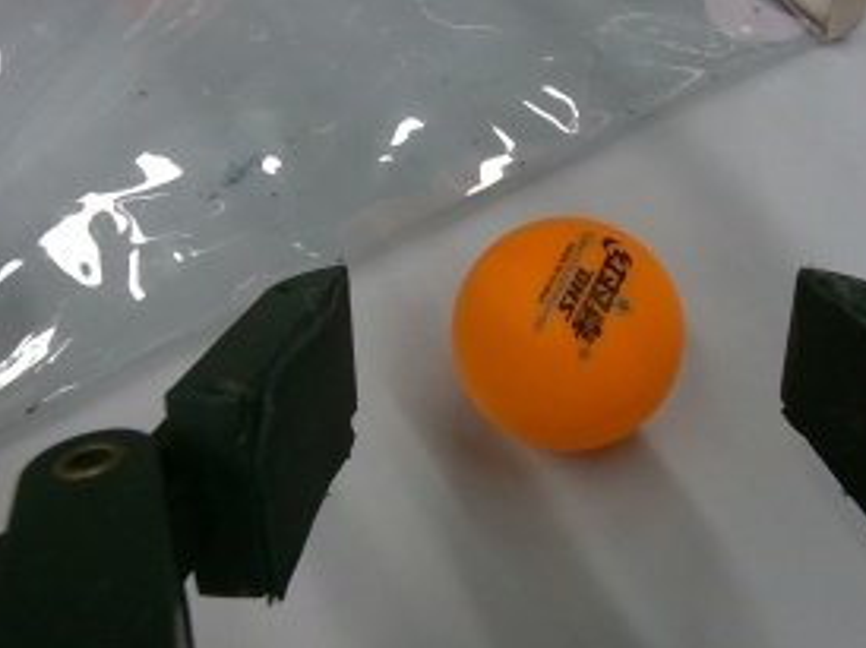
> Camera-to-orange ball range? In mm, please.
101 millimetres
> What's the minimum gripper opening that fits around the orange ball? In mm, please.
37 millimetres
